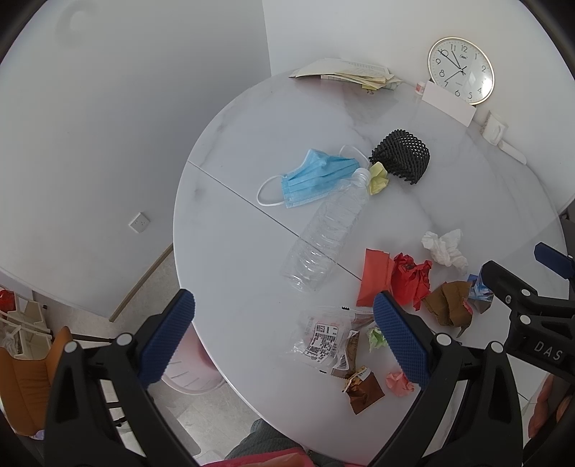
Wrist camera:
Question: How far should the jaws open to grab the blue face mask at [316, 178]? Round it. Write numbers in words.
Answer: Three inches

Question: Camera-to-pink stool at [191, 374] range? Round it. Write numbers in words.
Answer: Twenty inches

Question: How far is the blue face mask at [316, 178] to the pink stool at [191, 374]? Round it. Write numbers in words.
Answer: Twenty-five inches

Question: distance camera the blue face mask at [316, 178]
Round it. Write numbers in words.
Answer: Fourteen inches

